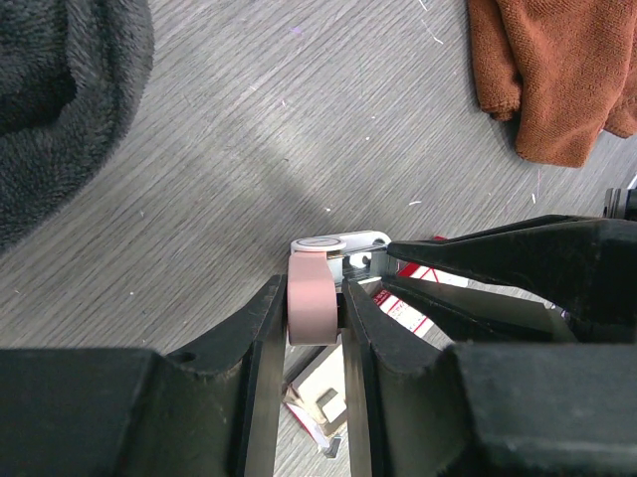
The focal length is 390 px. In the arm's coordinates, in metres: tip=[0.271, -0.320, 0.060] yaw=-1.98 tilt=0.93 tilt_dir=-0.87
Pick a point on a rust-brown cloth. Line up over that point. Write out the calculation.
Rust-brown cloth: pixel (555, 60)
Going straight down, the gripper lands at: (265, 268)
Error right in the image ≈ 0.167 m
Error up in the image ≈ 0.119 m
Image right, in the arm's axes = (cos(yaw), sin(yaw)) = (cos(-1.98), sin(-1.98)) = (-0.398, -0.917)
Image up, in the arm's axes = (-sin(yaw), cos(yaw)) = (0.917, -0.398)
Move = error right * image right + error up * image up = 0.167 * (-0.398, -0.917) + 0.119 * (0.917, -0.398) = (0.043, -0.201) m
Target = tip + move = (0.271, -0.320) + (0.043, -0.201) = (0.314, -0.521) m
Distance to move = sqrt(0.043^2 + (-0.201)^2) = 0.206 m
Already lined up (within 0.02 m)? 0.206 >= 0.02, so no
